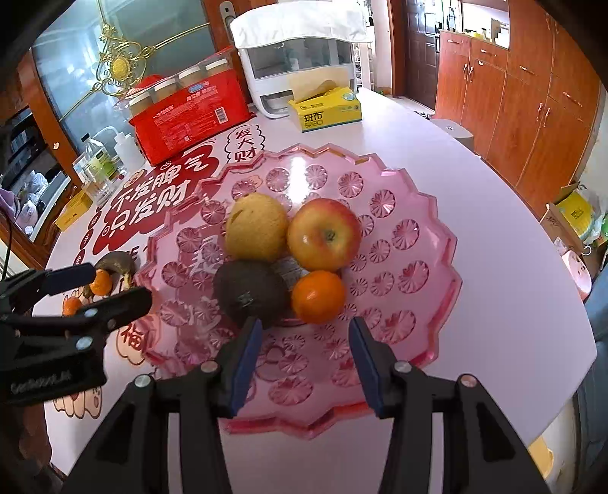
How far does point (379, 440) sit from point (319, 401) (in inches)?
3.22

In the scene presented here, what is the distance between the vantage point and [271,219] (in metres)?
0.20

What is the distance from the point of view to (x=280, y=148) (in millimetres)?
391

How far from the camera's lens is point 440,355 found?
0.549 feet

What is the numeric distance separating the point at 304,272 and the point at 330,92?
39.0cm

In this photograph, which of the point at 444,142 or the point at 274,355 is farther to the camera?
the point at 444,142

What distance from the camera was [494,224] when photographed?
230mm

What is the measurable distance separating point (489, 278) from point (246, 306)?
0.811ft

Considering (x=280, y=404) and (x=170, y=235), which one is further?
(x=170, y=235)

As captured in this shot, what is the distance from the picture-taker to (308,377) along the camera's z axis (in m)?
0.14

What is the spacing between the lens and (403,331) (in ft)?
0.46

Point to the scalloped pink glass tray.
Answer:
(418, 243)

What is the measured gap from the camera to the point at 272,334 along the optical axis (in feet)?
0.66

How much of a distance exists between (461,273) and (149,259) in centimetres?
31.7

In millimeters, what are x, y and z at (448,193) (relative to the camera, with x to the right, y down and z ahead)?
(200, -94, 270)

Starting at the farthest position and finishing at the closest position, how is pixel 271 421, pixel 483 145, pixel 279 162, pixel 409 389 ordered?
pixel 483 145
pixel 279 162
pixel 271 421
pixel 409 389

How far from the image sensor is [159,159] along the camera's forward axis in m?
0.46

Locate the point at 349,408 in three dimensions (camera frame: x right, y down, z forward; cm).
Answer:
(2.4, 7.9, 10.5)
